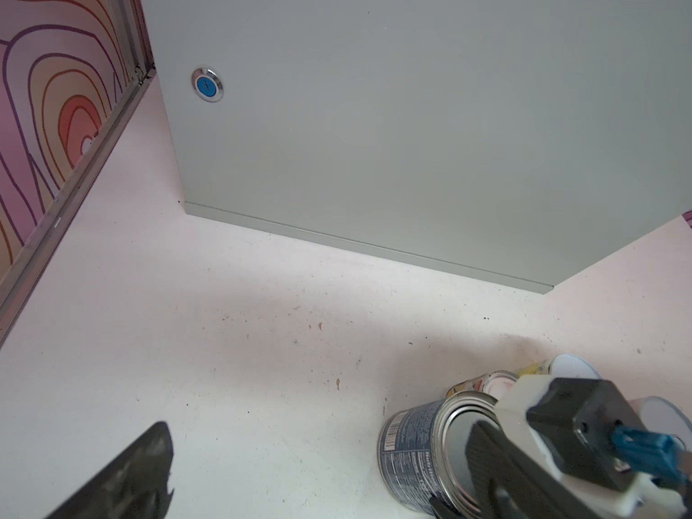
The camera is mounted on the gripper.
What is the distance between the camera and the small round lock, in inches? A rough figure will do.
I'd estimate 10 inches.
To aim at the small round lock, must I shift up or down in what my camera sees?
Up in the wrist-cam view.
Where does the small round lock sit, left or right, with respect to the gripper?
It's left for the small round lock.
